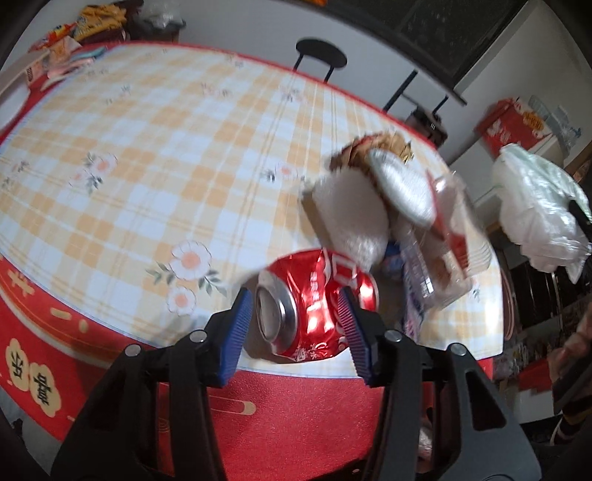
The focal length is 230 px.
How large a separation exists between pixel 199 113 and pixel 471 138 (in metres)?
2.110

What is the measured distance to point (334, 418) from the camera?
0.169 metres

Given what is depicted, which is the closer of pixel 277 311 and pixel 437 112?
pixel 277 311

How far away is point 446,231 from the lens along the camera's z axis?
0.218 m

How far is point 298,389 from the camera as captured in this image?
0.571 feet

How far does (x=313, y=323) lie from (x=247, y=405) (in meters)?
0.095

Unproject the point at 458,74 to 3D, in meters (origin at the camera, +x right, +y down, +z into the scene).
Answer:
(1.224, -1.232, 1.041)

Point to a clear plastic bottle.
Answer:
(425, 278)

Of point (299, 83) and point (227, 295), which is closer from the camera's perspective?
point (227, 295)

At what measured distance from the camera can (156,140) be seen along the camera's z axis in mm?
236

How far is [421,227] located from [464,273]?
0.321 feet

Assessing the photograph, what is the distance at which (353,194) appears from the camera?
243 millimetres

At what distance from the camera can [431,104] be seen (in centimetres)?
122.5

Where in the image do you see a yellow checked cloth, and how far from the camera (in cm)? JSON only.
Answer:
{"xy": [147, 166], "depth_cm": 21.5}

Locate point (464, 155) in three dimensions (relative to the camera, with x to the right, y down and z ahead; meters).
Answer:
(1.393, -0.682, 1.420)

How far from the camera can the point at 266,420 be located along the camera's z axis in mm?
150

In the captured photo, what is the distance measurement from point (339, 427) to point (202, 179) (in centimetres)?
30.2

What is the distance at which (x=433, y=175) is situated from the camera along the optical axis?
0.484m

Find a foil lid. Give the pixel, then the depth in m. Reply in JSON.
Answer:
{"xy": [403, 188], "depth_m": 0.193}

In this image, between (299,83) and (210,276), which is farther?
(299,83)

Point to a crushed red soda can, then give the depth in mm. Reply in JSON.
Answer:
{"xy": [315, 303], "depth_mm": 190}
